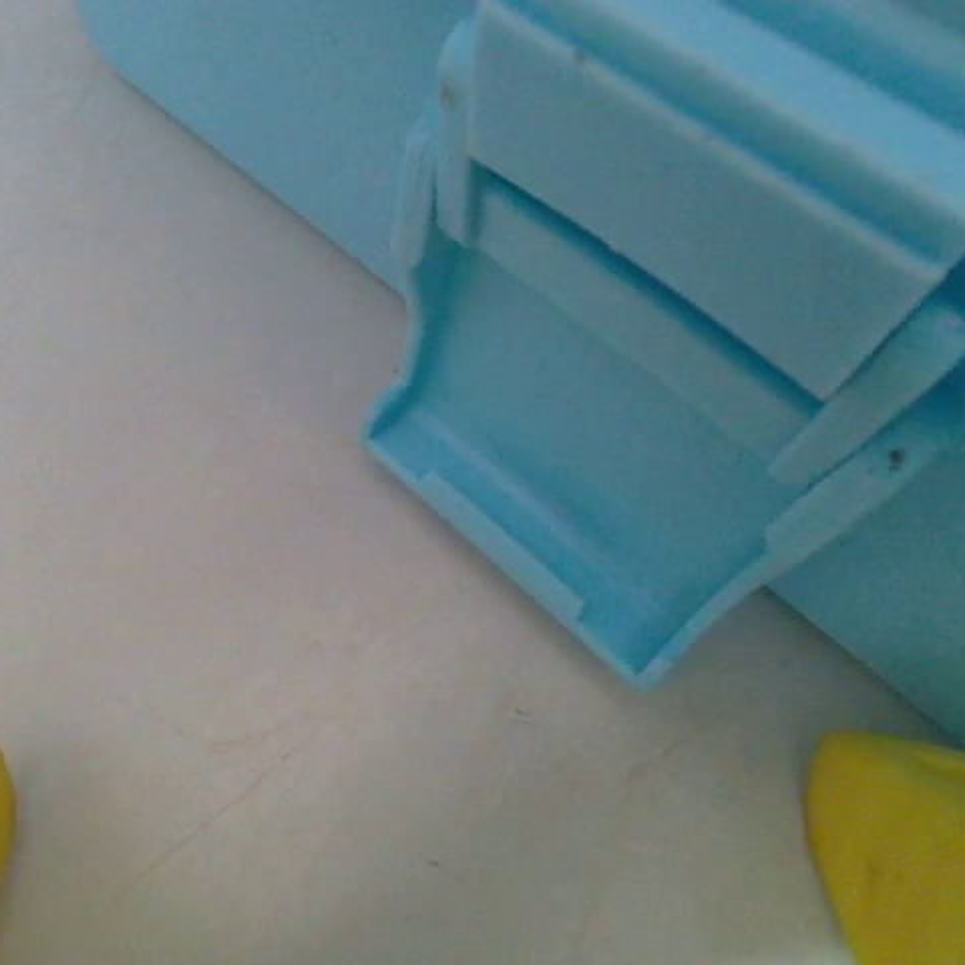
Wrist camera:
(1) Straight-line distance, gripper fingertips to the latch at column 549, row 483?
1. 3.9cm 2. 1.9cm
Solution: 1
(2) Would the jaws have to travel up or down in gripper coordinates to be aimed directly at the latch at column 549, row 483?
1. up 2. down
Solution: 1
